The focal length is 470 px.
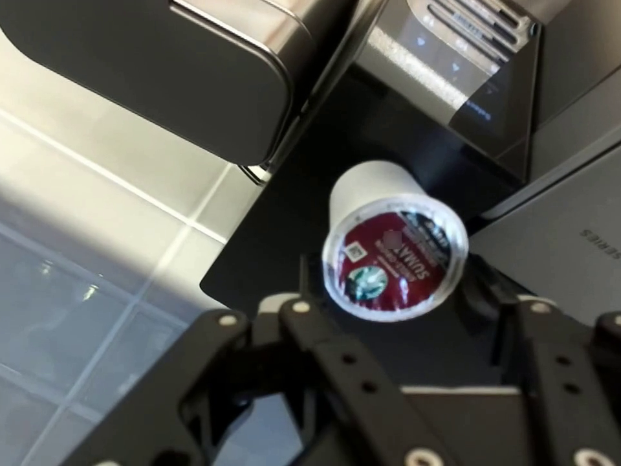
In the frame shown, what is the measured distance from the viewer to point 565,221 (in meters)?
0.185

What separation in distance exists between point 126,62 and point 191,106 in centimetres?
5.5

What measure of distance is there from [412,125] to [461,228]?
0.148 ft

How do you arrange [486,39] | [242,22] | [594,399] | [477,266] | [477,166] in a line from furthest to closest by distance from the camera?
[242,22], [486,39], [477,166], [477,266], [594,399]

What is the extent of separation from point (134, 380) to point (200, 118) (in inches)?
9.13

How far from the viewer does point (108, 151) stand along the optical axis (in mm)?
508

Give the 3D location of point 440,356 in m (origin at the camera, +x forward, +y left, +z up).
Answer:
(0.297, -0.081, -0.077)

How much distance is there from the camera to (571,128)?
17.6cm

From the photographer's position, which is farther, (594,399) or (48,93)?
(48,93)

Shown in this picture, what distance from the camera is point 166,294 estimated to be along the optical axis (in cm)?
45.8

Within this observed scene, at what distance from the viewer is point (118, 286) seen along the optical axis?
0.442m

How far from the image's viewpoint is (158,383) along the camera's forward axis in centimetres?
9.4

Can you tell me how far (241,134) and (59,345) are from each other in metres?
0.237

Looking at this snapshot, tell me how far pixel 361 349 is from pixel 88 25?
332mm

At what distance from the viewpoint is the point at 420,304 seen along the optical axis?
16.7cm

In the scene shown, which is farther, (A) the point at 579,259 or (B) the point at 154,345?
(B) the point at 154,345

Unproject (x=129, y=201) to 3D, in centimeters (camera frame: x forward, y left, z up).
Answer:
(48.9, 18.7, 3.3)

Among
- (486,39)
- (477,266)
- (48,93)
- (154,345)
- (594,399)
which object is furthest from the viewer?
(48,93)

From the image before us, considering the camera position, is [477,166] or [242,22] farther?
[242,22]

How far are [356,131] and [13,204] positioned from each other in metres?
0.389

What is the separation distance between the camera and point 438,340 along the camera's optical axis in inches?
11.21

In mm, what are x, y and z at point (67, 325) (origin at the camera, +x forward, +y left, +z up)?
(409, 211, -81)

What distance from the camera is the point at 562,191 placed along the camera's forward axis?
0.576ft
